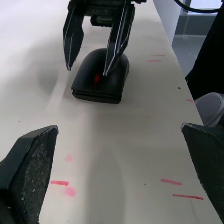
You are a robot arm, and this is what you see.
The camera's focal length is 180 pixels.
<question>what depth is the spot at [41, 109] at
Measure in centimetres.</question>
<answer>Close to 20.5 cm.</answer>
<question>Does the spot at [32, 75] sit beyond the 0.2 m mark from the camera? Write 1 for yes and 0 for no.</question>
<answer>1</answer>
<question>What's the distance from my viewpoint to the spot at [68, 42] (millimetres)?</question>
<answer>The camera is 179 mm from the spot at [68, 42].</answer>
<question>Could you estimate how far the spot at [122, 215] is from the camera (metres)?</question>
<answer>The spot at [122, 215] sits about 0.131 m away.</answer>
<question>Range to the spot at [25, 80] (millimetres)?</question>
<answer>That's 245 mm.</answer>
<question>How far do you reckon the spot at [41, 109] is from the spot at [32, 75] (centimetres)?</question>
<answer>It comes to 7.4 cm.</answer>
